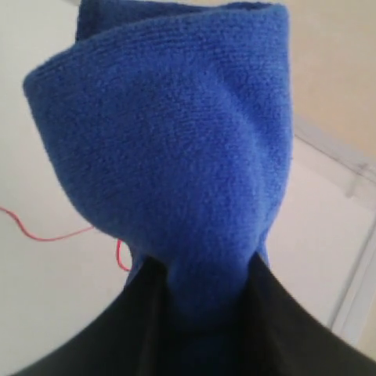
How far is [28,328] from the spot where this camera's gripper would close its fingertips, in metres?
0.12

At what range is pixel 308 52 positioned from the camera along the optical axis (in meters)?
0.28

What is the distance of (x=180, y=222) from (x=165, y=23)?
4.3 centimetres

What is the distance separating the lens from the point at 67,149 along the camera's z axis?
0.291 ft

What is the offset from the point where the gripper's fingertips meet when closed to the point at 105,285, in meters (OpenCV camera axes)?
(-0.048, 0.024, 0.087)

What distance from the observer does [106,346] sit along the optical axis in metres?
0.07

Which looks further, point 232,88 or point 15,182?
point 15,182

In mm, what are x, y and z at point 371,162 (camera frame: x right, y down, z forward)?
(120, -17, 248)

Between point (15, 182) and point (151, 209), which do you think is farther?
point (15, 182)

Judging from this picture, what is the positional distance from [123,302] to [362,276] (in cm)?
18.4

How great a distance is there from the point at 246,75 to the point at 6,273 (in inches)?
6.87

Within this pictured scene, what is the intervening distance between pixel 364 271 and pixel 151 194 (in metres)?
0.18

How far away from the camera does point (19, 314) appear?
0.656 ft

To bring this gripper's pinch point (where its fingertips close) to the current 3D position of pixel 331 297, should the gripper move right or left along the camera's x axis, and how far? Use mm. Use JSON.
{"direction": "right", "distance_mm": 75}

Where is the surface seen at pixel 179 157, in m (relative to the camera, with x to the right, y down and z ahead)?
(-0.002, -0.007, 0.085)

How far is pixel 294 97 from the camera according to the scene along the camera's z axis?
0.861 feet

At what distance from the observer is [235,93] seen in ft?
0.29

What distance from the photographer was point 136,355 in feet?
0.21

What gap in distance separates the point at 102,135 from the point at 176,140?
0.02 m

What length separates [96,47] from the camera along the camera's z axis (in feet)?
0.27

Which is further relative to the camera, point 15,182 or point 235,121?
point 15,182

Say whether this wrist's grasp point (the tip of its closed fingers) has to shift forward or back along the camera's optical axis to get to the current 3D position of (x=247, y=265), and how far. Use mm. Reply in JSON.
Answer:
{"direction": "back", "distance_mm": 29}

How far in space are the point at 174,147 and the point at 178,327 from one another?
3.7 centimetres

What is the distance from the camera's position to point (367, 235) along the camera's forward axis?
23.0 cm

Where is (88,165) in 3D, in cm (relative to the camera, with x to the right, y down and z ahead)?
(-2.2, -0.5, 8.8)
